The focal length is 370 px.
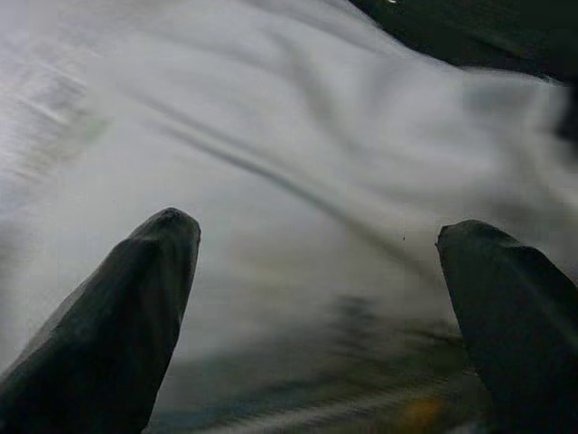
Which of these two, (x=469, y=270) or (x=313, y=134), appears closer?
(x=469, y=270)

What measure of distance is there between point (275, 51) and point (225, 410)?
0.667 feet

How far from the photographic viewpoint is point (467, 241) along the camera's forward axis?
89 millimetres

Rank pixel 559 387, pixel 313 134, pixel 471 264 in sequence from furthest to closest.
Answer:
pixel 313 134, pixel 471 264, pixel 559 387

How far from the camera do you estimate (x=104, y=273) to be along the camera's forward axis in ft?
0.219

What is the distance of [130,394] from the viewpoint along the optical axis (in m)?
0.066

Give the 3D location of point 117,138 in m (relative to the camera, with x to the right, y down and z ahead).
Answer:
(-0.099, -0.044, 0.213)

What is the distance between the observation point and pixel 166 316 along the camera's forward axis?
79 millimetres

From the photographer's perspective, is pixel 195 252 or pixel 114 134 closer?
pixel 195 252

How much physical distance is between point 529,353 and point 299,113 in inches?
5.67

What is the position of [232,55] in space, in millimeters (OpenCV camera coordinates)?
(-34, -97, 224)

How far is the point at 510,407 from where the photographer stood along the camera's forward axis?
7.2 cm

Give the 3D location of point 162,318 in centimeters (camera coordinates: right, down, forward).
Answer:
(-2.6, 2.1, 7.6)

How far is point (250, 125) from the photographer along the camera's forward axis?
0.185 metres

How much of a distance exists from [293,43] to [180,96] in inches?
2.93

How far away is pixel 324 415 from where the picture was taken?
0.218 m

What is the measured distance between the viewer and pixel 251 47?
8.92 inches

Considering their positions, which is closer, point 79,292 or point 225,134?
point 79,292

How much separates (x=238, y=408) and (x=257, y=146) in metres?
0.136

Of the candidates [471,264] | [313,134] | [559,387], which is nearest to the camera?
[559,387]

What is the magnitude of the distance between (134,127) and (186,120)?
0.119ft

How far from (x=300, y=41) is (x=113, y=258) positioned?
0.635 ft

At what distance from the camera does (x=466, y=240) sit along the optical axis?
0.293 feet
